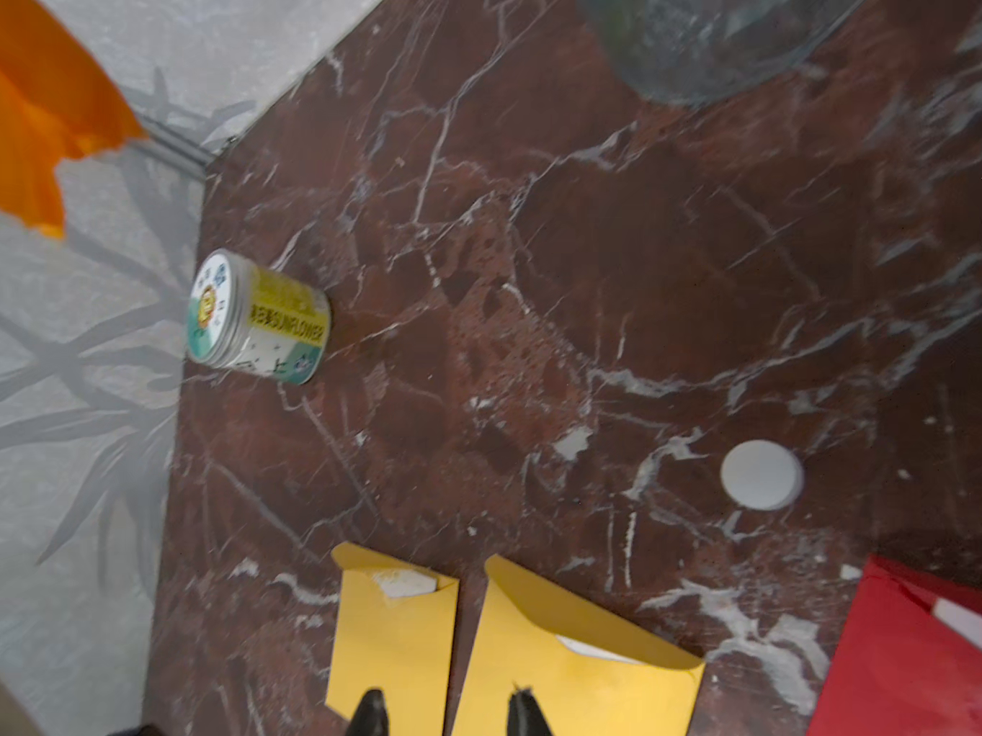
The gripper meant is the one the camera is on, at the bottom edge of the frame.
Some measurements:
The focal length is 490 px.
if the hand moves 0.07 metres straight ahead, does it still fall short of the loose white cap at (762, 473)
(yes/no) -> Yes
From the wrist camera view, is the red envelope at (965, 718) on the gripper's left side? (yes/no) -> No
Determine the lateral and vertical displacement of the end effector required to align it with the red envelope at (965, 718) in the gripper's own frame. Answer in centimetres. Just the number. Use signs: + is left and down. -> (-15.9, 5.1)
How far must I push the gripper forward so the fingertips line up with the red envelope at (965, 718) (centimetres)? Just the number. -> 3.6
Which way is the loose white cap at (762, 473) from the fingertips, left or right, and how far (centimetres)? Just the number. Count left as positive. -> -11.5
